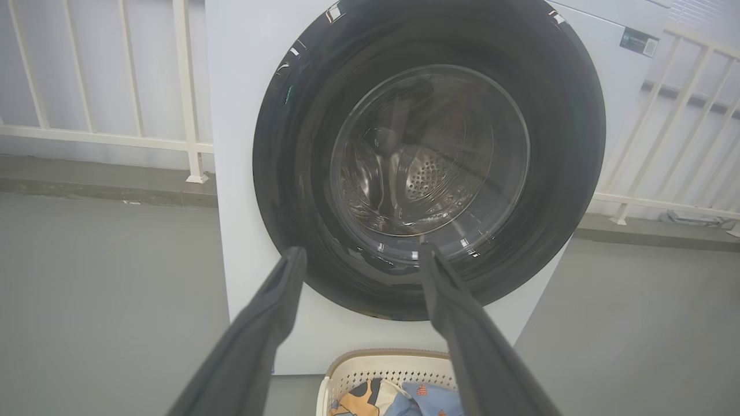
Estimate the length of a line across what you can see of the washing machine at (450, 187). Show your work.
Actual span ≈ 50.6 cm
Opposite edges: (217, 187), (594, 187)
Span in pixels = 594 - 217 = 377 px
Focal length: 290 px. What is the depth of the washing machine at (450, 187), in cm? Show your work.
Depth = focal length × actual span / span in pixels = 290 × 50.6 / 377 = 38.9 cm
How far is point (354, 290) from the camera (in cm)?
43.5
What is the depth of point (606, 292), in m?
0.961
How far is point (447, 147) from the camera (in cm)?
42.4
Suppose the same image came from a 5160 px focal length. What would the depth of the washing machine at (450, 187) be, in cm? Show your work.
Depth = focal length × actual span / span in pixels = 5160 × 50.6 / 377 = 692.6 cm
